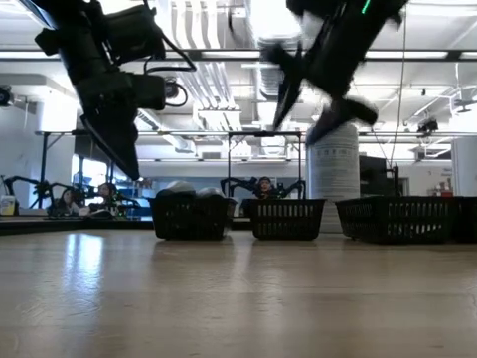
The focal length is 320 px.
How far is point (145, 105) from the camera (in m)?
0.472
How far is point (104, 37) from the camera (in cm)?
46.0
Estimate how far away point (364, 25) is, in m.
0.409
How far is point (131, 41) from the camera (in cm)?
43.7
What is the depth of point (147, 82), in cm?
43.9
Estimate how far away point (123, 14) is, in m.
0.451
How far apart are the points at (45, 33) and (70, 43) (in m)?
0.038
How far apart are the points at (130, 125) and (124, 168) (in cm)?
7.8
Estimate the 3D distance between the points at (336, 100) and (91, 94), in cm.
31.1
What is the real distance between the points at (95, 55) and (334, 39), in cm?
31.0
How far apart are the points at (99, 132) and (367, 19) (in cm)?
35.5
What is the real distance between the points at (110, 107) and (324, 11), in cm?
29.8
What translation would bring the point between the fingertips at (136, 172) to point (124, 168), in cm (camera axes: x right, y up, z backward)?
-2.5, 0.6, -2.0
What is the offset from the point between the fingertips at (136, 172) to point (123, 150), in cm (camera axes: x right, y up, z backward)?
-0.3, 2.6, 3.3
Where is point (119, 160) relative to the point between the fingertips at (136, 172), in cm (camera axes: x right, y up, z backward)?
-3.2, 1.7, -2.2
